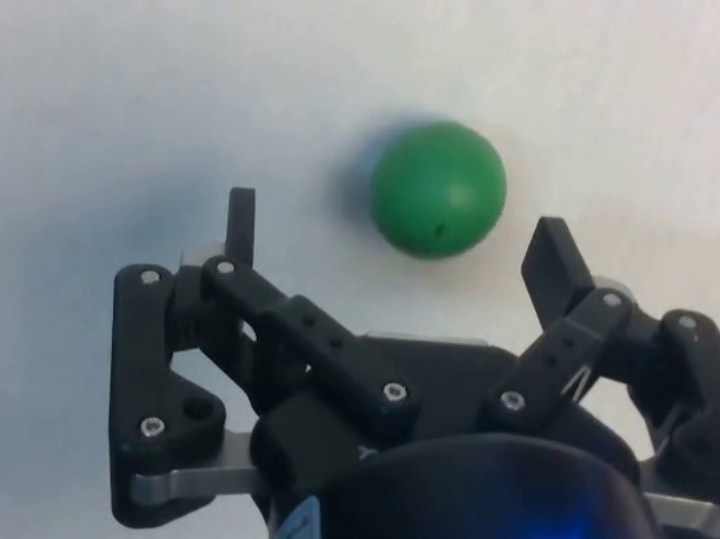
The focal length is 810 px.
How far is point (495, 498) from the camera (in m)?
0.11
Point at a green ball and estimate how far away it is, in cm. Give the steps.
Pixel: (441, 180)
Opposite edges: (370, 189), (505, 189)
Apparent size = 505 − 370 = 135 px
True size ≈ 4.2 cm
Distance from the camera = focal length × true size / apparent size = 810 × 4.2 / 135 = 25.2 cm
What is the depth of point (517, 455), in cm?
11.8
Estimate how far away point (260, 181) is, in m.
0.29
